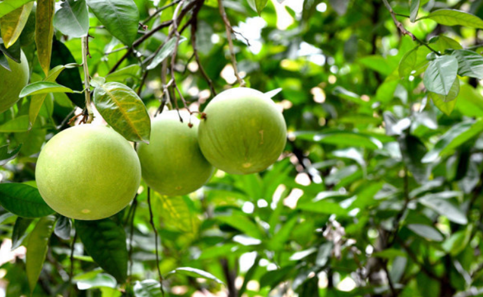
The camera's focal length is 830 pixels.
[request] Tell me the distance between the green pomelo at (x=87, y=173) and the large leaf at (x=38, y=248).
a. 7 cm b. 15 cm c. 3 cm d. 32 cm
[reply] d.
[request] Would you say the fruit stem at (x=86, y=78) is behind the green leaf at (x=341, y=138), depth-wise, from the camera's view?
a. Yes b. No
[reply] b.
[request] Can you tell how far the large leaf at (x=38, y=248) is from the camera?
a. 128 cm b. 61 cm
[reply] a.
